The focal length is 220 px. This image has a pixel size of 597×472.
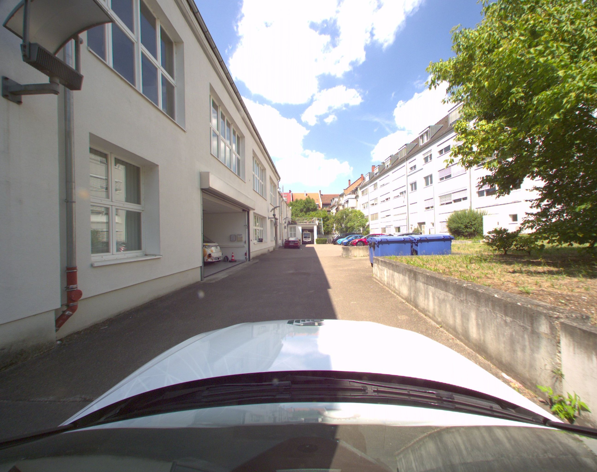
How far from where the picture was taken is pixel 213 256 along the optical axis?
38.9 ft

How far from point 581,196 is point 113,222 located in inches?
377

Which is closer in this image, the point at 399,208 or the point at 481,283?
the point at 481,283

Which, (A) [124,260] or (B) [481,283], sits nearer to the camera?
(B) [481,283]

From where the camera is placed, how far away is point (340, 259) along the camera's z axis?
1291 cm

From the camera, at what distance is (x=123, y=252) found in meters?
5.04

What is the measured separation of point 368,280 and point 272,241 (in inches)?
650

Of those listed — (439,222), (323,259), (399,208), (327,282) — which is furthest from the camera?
(399,208)

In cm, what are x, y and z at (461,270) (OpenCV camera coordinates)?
(280, 62, 394)

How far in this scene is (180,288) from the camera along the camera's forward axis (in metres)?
6.55

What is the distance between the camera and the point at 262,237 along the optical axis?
782 inches

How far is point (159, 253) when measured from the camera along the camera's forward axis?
224 inches

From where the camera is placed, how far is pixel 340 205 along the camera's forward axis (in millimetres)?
69781

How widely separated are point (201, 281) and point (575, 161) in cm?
989

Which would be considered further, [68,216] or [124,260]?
[124,260]

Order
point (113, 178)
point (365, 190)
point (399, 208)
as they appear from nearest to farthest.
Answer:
1. point (113, 178)
2. point (399, 208)
3. point (365, 190)

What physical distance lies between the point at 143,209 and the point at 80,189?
6.51 ft

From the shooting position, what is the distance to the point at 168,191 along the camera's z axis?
6.03 metres

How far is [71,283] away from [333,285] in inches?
213

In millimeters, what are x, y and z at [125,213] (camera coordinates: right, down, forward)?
(-4399, -511, 5539)

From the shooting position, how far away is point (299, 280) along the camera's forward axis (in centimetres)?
745

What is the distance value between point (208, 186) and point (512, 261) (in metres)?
8.66

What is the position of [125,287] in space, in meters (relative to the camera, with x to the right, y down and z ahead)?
(-3.68, 1.07, 4.64)
